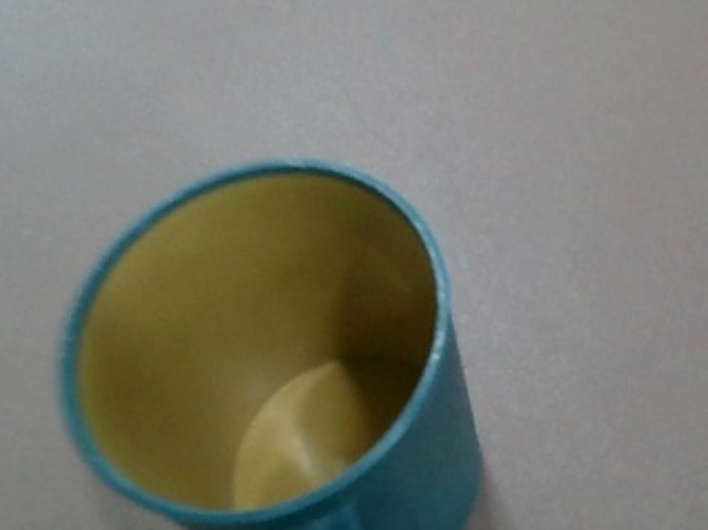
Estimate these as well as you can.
Say the depth of point (214, 74). Measure in cm.
Answer:
Looks like 36.6 centimeters.
Point (524, 295) and point (493, 18): which is further from the camera?
Answer:
It would be point (493, 18).
From the viewpoint of this shot, is point (495, 185) under 20 centimeters away?
Answer:
No.
